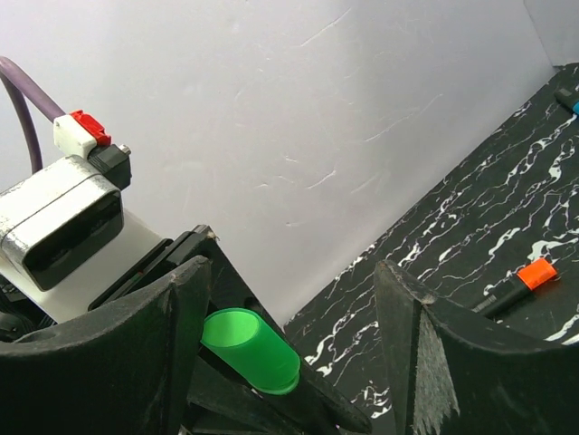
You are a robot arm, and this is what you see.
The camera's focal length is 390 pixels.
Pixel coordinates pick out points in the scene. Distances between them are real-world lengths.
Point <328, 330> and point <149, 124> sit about 413 mm from each other.
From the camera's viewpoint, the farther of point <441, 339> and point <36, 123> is point <36, 123>.
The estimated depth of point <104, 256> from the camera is 178 mm.
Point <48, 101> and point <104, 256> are 72 mm apart.
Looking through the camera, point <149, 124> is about 590 mm away.
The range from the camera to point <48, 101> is 178 mm.
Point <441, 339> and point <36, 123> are 635 mm apart.
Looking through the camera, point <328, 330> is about 615 mm away.
